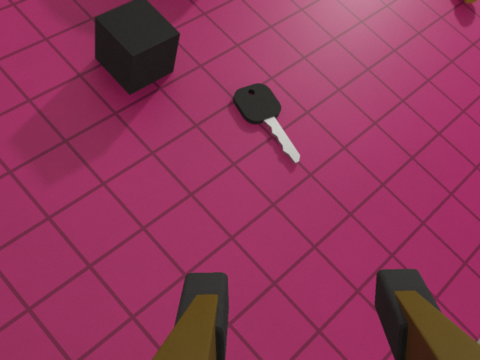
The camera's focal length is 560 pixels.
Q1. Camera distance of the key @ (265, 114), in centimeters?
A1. 30.6 centimeters

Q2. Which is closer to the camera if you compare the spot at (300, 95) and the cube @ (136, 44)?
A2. the cube @ (136, 44)

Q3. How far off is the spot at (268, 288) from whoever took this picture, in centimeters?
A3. 25.9 centimeters

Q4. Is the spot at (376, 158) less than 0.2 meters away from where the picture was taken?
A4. nope

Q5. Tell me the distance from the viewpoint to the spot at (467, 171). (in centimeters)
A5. 32.3 centimeters

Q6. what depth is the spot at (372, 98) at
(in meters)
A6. 0.335 meters

